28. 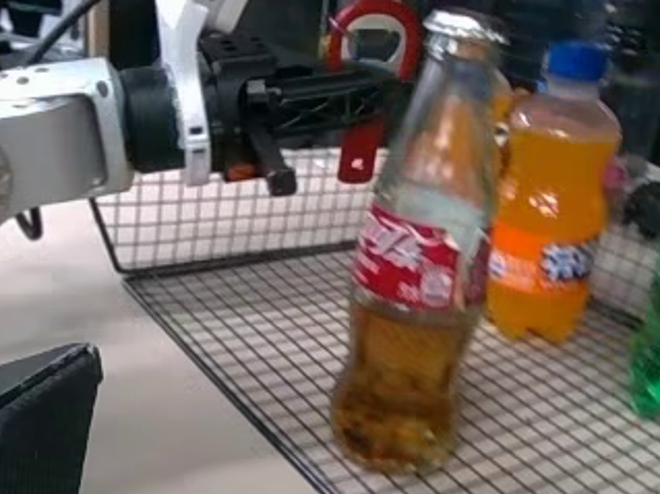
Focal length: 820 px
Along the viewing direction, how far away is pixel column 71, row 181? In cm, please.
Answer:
34.6 centimeters
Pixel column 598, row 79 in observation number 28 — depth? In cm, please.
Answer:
43.0 centimeters
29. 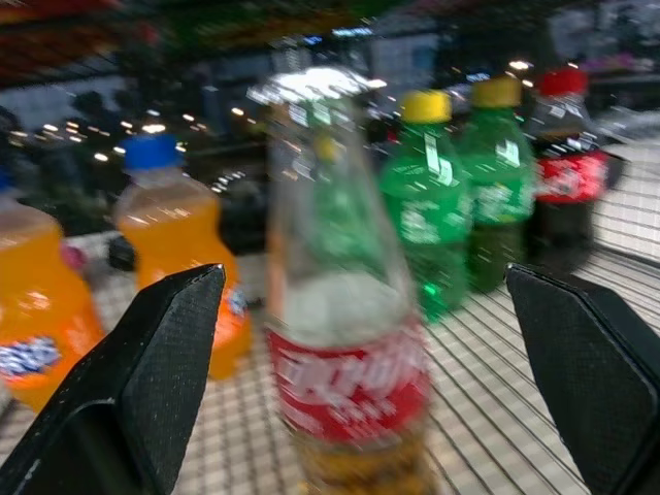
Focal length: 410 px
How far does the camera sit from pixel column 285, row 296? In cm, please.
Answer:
13.5 centimeters
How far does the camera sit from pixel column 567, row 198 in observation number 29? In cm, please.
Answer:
30.4 centimeters
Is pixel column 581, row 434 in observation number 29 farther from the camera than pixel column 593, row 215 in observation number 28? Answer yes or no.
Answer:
No
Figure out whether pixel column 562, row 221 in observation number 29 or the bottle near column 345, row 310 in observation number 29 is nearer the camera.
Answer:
The bottle near column 345, row 310 in observation number 29
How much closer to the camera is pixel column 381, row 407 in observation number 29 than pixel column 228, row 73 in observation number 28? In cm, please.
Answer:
22.5 centimeters
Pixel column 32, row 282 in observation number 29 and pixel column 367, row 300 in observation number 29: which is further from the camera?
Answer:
Pixel column 32, row 282 in observation number 29
